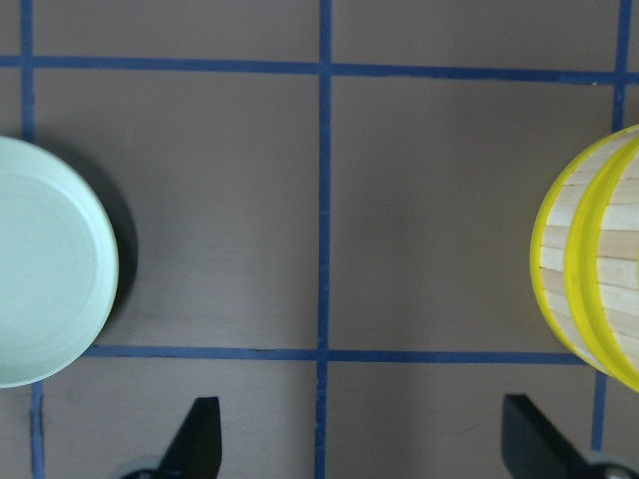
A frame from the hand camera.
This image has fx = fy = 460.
What is the distance between the camera and the spot at (452, 370), in centimetres? No need to be exact. Spell it out.
Forty centimetres.
What is the distance between the camera and the spot at (67, 20), in centimetres? No need to be exact. Spell it out.
Thirty-seven centimetres.
What is the distance between the camera and the spot at (376, 442), in centimetres? No need to be exact. Spell it out.
Forty centimetres.
What is the distance between the camera and the spot at (376, 349), in centimetres? No need to be exact. Spell it out.
Thirty-nine centimetres.
What is the distance between the camera and the spot at (42, 25), in centimetres? No need to be exact. Spell it out.
Thirty-seven centimetres.
What is the distance between the camera and the spot at (16, 185), in centimetres? No need to be exact. Spell it out.
Thirty-seven centimetres.
I need the actual distance from the spot at (42, 25) to the spot at (152, 334), not the on-screen one. Report lengths in centimetres. No need to be exact. Spell it out.
Twenty-seven centimetres.
